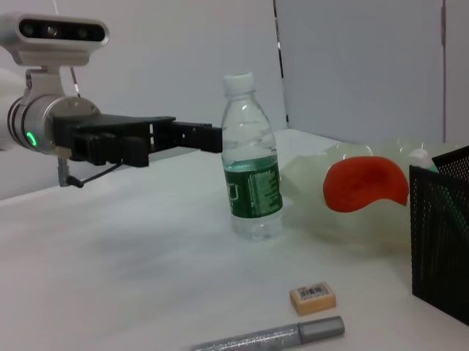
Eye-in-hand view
Input: Let's figure out how wide the eraser is. [m]
Output: 0.022 meters
Input: How big is the eraser along its longest side, in m?
Output: 0.035 meters
Input: Which is the more distant of the bottle and the eraser?
Output: the bottle
